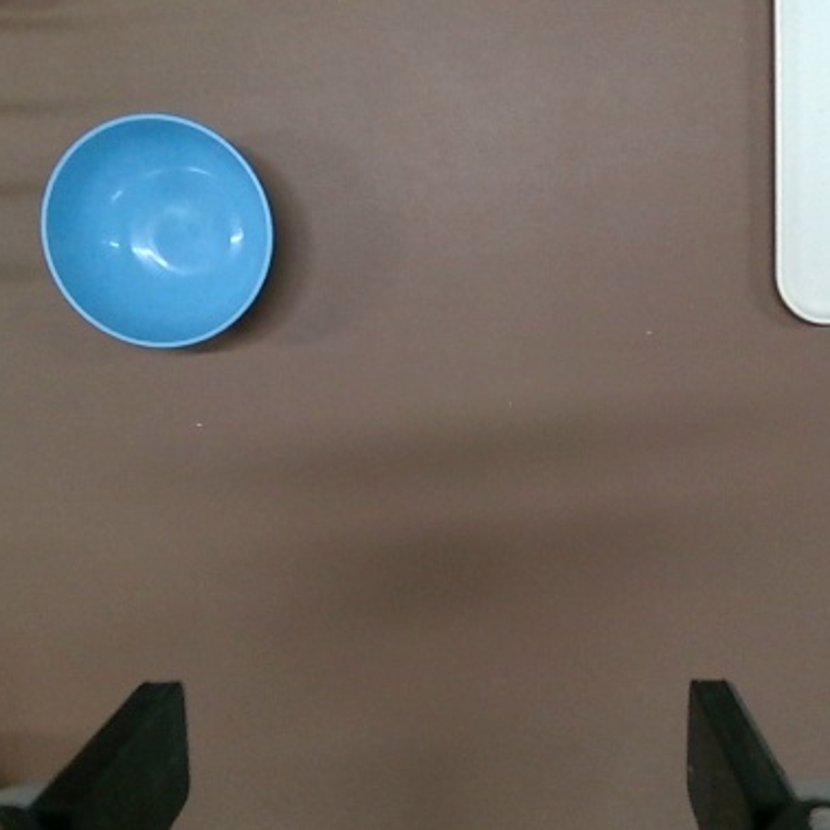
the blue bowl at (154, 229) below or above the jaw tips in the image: above
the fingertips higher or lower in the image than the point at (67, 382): lower
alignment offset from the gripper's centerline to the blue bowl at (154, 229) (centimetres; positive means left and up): [20.3, 12.2]
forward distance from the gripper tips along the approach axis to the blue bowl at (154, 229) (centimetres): 37.8
